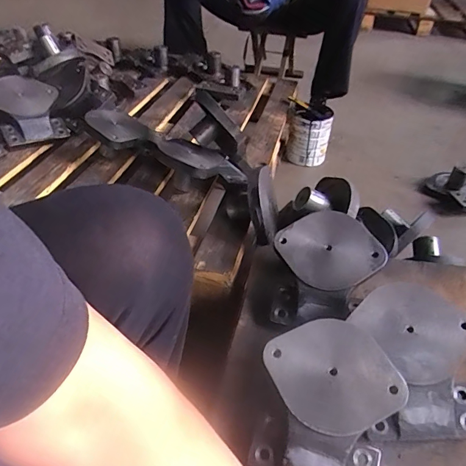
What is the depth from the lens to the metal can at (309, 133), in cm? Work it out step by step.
Edges: (313, 105), (302, 166)
Physical span parallel to the image plane ≈ 19.7 cm
Span in pixels = sqrt((313 - 302)^2 + (166 - 105)^2) = 62 px
Focal length ≈ 400 px
Depth = focal length * physical span / span in pixels = 400 * 19.7 / 62 = 127.1 cm
